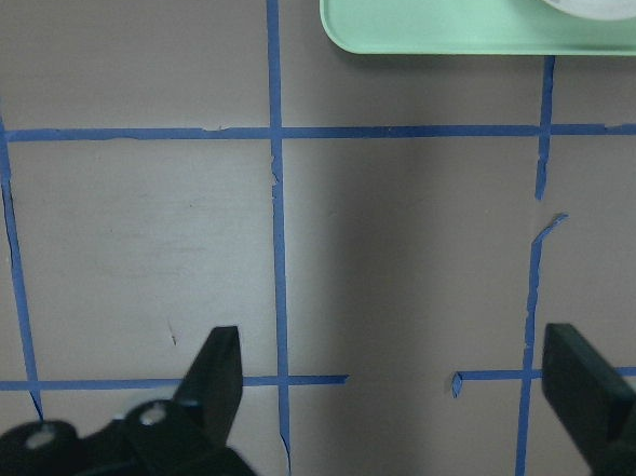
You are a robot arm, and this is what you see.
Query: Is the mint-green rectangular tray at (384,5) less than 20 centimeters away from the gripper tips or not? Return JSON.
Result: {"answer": false}
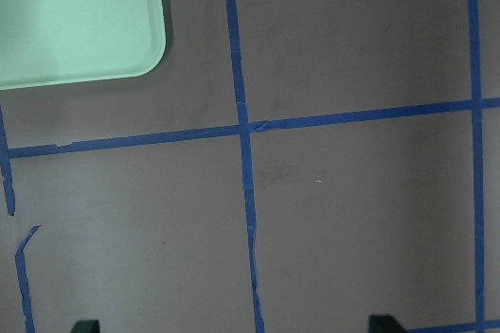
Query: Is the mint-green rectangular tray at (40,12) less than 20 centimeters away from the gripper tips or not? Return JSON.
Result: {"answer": false}
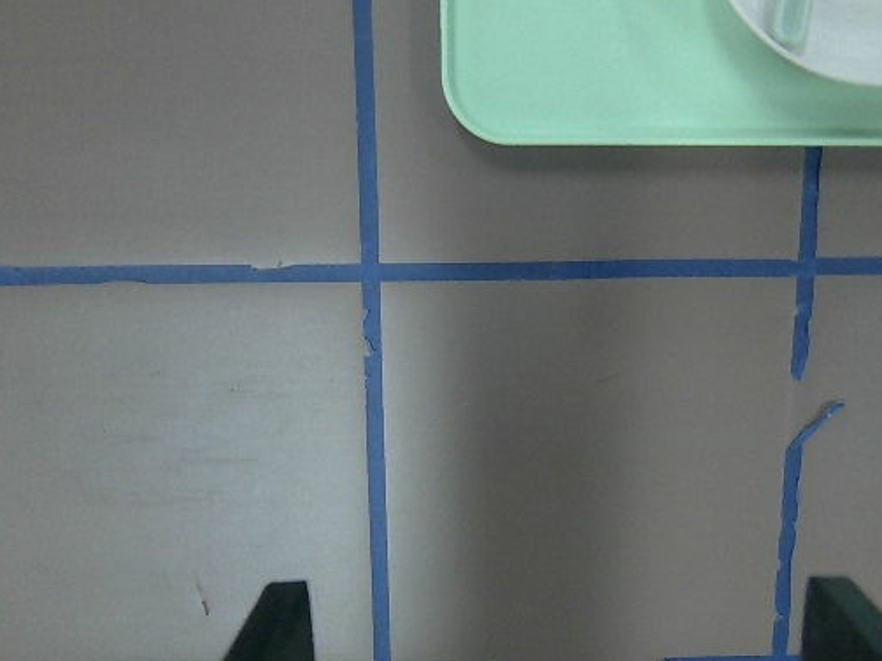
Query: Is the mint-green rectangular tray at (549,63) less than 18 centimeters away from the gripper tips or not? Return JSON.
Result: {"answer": false}
